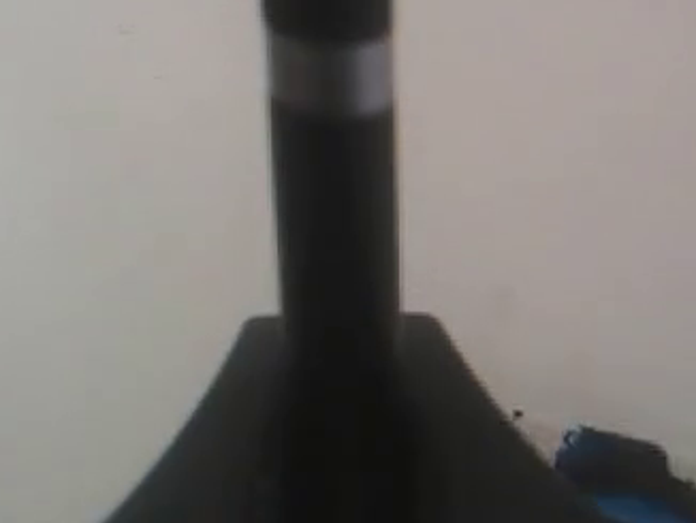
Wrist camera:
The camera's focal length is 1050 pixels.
1. Give the depth of pixel 453,270 relative to the camera.
A: 393 millimetres B: 198 millimetres
A: 393 millimetres
2. How far back from the lens is pixel 60,24?
A: 1366 millimetres B: 863 millimetres C: 344 millimetres D: 545 millimetres
D: 545 millimetres
3. From the camera's point of view, is pixel 238,289 more than 600 millimetres away?
A: Yes B: No
B: No
4. Is it the case that pixel 438,398 lies farther from the camera than pixel 507,20?
A: Yes B: No
B: No
5. Is pixel 191,169 at less than 800 millimetres from the camera?
A: No B: Yes
B: Yes
6. How far would I have to move to get from pixel 628,376 to pixel 507,20 in a straight line?
A: 179 millimetres B: 109 millimetres
A: 179 millimetres
7. What's the distance to pixel 628,376 from the camera position?
A: 352 millimetres B: 214 millimetres C: 580 millimetres D: 130 millimetres
A: 352 millimetres
